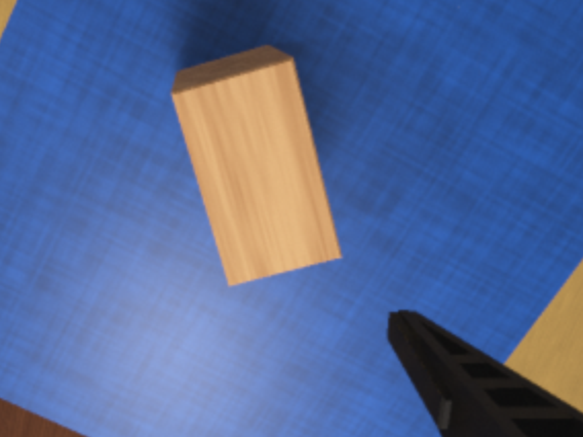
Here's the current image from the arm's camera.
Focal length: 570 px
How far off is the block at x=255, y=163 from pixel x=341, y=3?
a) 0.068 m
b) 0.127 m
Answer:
b) 0.127 m
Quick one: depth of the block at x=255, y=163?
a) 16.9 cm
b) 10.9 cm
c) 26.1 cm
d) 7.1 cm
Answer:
c) 26.1 cm
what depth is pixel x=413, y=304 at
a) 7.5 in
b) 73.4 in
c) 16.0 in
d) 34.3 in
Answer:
c) 16.0 in
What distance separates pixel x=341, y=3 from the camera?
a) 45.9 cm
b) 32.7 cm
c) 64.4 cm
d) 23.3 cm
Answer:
b) 32.7 cm
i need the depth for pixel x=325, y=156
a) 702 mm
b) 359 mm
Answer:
b) 359 mm
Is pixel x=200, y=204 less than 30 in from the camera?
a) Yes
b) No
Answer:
a) Yes
